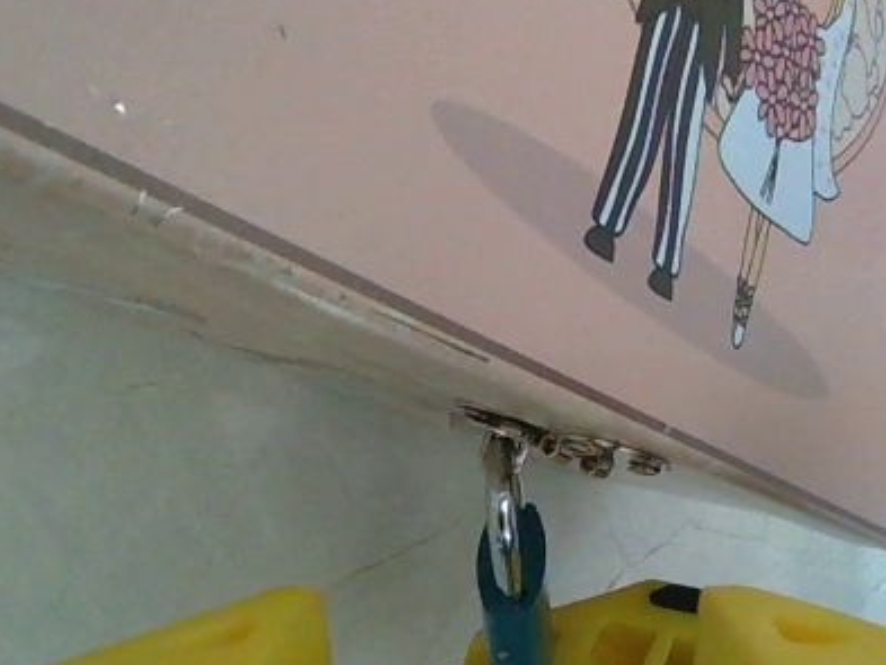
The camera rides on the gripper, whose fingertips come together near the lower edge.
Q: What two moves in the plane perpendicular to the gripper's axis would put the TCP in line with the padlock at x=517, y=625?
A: Right by 1 millimeter, down by 38 millimeters.
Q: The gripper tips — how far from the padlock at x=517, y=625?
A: 53 millimeters.
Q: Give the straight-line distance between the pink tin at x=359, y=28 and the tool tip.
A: 62 millimeters.
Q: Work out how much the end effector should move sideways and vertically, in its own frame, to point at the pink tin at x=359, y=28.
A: Left by 14 millimeters, up by 59 millimeters.
